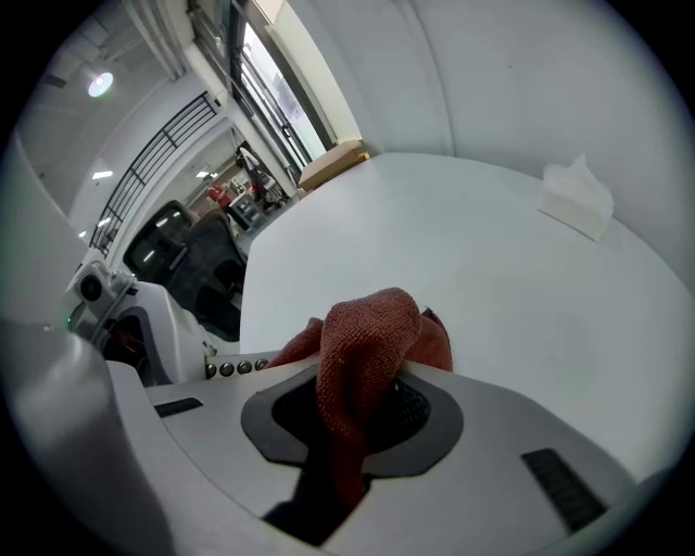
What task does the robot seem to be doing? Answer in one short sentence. The robot seems to be handling a reddish-brown cloth at a white table.
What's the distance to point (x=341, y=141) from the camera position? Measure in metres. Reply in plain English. Roughly 1.231 m from the viewpoint.
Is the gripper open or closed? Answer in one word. Closed
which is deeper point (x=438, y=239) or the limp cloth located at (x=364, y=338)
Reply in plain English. Point (x=438, y=239) sits farther back.
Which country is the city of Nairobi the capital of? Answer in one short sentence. Nairobi is the capital of Kenya.
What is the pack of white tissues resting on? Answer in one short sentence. The pack of tissues is on the white tabletop.
